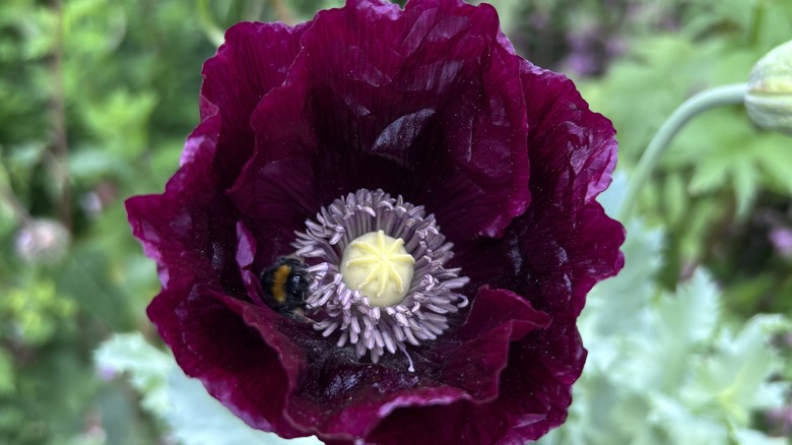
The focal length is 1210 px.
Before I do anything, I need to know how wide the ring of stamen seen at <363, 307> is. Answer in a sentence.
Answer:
The span of the ring of stamen seen at <363, 307> from edge to edge is 36 mm.
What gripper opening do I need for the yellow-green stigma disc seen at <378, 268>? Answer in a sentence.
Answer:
From the image, the width of the yellow-green stigma disc seen at <378, 268> is estimated at 15 mm.
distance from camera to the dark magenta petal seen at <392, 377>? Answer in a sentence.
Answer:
The camera is separated from the dark magenta petal seen at <392, 377> by 243 mm.
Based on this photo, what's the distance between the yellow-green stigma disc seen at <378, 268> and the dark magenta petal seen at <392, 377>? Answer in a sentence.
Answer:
Measured in 3D, the distance from the yellow-green stigma disc seen at <378, 268> to the dark magenta petal seen at <392, 377> is 37 mm.
